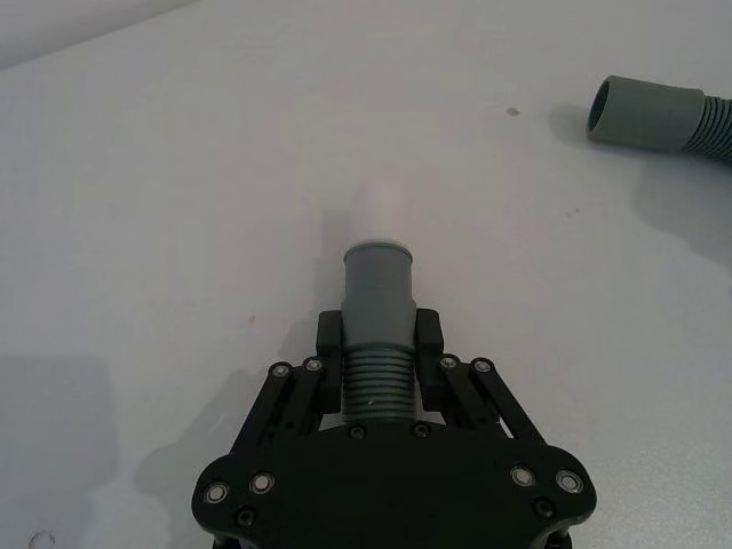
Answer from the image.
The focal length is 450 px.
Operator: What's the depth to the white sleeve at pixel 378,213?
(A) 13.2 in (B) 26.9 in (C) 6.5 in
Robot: (C)
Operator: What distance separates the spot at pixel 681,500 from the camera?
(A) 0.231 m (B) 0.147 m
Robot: (B)
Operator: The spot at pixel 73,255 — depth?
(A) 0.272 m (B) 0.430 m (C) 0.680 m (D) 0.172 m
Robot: (D)
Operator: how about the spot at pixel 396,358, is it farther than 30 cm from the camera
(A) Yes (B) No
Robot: (B)
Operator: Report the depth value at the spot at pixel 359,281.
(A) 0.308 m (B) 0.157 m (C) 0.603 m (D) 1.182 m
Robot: (B)
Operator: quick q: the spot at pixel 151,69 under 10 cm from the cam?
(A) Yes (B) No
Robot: (B)
